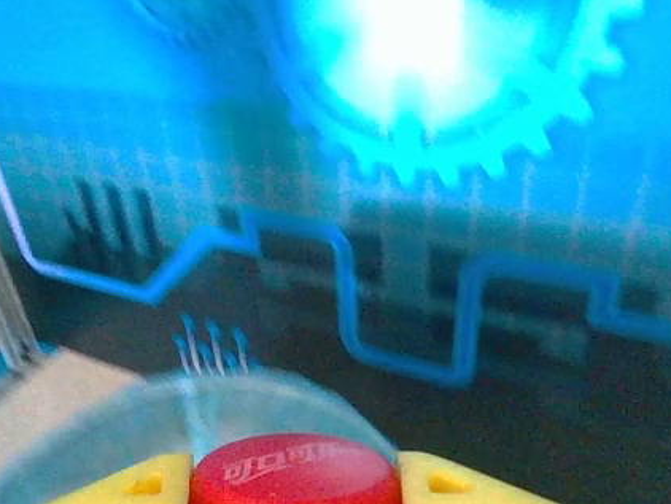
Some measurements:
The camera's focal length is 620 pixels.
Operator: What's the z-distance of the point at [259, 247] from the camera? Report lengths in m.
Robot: about 0.620 m
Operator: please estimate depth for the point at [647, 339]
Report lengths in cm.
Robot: about 49.3 cm
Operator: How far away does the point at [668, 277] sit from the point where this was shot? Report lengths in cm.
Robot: about 46.2 cm
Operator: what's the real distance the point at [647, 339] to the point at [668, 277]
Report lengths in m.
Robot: about 0.058 m
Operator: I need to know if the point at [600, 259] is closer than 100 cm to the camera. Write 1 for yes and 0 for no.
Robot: 1
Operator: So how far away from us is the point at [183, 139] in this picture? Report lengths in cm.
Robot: about 59.0 cm
